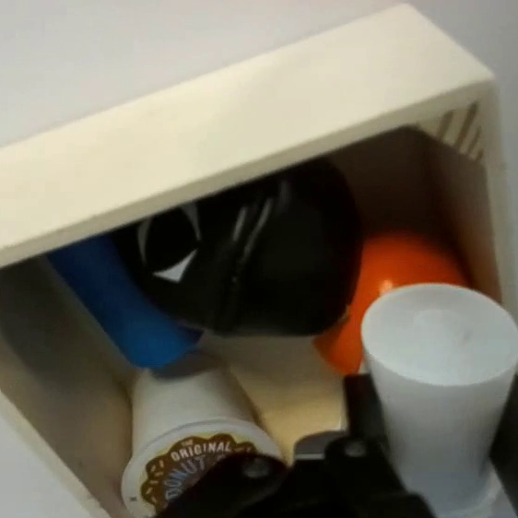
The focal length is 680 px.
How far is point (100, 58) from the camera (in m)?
0.179
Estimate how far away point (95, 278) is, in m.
0.186
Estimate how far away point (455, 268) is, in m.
0.192
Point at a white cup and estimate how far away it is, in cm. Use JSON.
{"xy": [440, 333], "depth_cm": 14.9}
